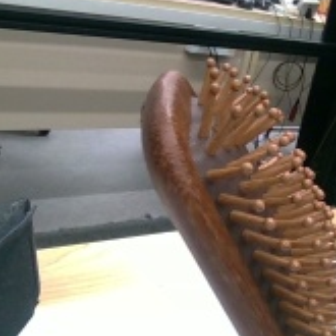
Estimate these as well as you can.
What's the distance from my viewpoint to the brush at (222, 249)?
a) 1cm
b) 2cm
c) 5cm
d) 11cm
d
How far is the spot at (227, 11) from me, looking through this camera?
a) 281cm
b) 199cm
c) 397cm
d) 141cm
d
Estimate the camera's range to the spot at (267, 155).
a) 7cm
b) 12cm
b
